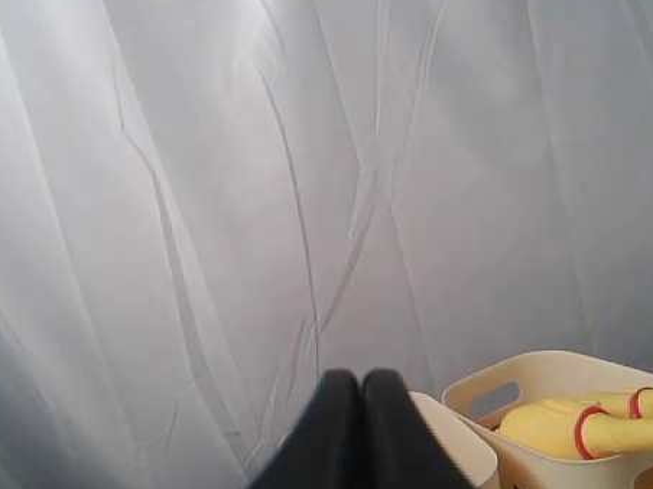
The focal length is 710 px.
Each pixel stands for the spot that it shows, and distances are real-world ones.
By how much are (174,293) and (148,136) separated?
20.1 centimetres

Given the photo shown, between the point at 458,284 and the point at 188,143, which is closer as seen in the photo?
the point at 188,143

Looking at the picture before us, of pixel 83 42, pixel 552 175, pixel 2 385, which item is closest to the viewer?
pixel 83 42

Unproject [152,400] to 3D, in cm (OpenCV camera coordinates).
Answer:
(-22.5, 20.2, 94.1)

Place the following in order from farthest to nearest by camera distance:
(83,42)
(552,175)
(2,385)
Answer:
(552,175)
(2,385)
(83,42)

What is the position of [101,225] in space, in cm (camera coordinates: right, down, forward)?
(-27.6, -2.3, 89.1)

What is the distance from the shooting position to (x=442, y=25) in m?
0.94

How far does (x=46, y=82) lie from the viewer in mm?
853

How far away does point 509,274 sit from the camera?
39.80 inches

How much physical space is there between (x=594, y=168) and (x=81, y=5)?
71.3cm

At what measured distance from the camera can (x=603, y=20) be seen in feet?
3.21

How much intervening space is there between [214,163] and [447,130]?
12.40 inches

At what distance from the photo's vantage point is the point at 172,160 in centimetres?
89.3

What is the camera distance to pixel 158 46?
0.87 metres

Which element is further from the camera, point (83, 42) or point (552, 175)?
point (552, 175)

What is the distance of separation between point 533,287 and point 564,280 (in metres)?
0.05

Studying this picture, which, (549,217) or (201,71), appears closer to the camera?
(201,71)

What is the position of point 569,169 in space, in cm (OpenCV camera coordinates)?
(34.8, -10.7, 100.4)

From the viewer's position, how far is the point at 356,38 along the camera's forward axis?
91.4 cm

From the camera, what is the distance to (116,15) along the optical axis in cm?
85.4

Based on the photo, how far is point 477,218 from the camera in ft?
3.23

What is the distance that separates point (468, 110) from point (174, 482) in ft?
2.10

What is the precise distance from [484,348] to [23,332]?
61.5 cm
